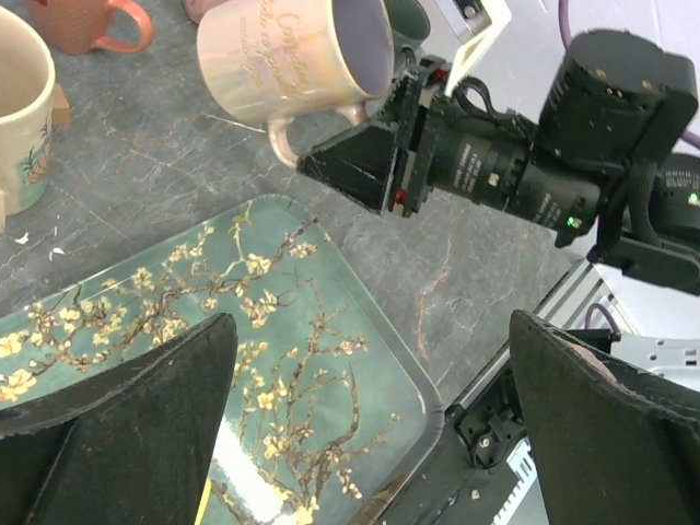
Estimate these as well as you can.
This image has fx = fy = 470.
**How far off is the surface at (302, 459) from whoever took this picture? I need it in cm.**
41.7 cm from the camera.

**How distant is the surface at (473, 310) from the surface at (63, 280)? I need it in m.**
Best guess: 0.434 m.

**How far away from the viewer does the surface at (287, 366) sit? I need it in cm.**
Looks like 44.1 cm.

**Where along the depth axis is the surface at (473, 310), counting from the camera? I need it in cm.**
That's 58.7 cm.

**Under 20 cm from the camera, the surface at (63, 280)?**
No

